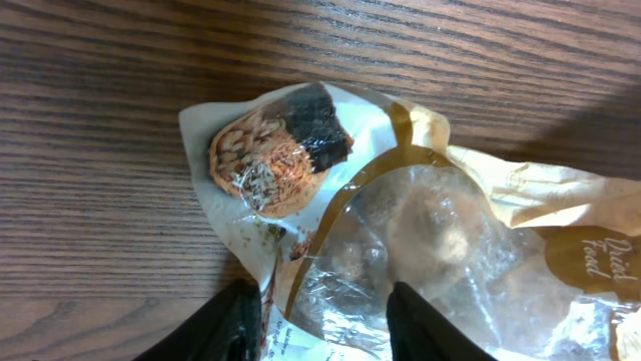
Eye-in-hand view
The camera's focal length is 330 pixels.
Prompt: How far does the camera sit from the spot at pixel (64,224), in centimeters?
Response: 11.0 centimetres

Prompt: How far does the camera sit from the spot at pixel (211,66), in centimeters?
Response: 9.3 centimetres

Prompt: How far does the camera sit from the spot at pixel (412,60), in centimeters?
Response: 10.0 centimetres

